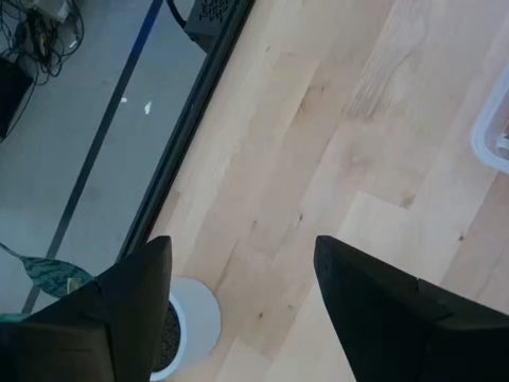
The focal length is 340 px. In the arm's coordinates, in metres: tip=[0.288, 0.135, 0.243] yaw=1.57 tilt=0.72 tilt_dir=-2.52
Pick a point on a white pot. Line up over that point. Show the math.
White pot: at (192, 297)
Going straight down, the gripper lands at: (346, 263)
Error right in the picture ≈ -0.151 m
Error up in the picture ≈ -0.034 m
Picture right, in the arm's axes = (cos(yaw), sin(yaw)) = (cos(1.57), sin(1.57)) = (0.001, 1.000)
Picture up, in the arm's axes = (-sin(yaw), cos(yaw)) = (-1.000, 0.001)
Move = error right × picture right + error up × picture up = -0.151 × (0.001, 1.000) + (-0.034) × (-1.000, 0.001) = (0.034, -0.151) m
Goal = tip + move = (0.288, 0.135) + (0.034, -0.151) = (0.322, -0.016) m
Length of the move = √(0.034² + (-0.151)²) = 0.155 m
Lined up before moving (within 0.02 m)? 0.155 ≥ 0.02, so no
